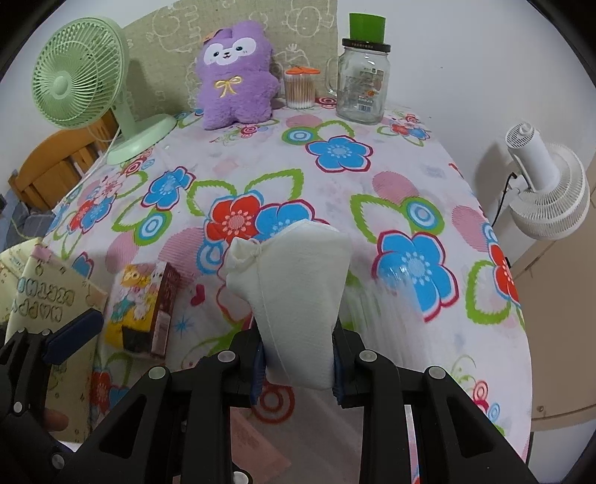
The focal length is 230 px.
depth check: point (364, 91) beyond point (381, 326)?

Yes

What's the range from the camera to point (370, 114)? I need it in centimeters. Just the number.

29.7

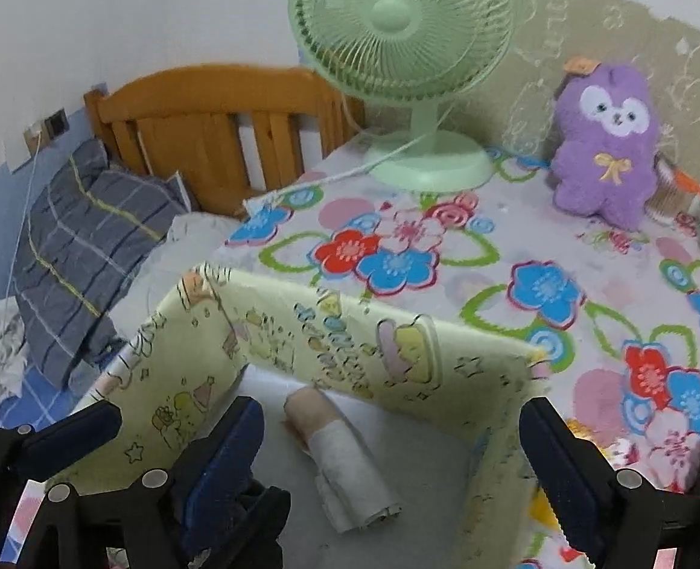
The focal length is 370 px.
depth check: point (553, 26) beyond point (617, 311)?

Yes

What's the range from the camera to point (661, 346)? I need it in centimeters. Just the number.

24.6

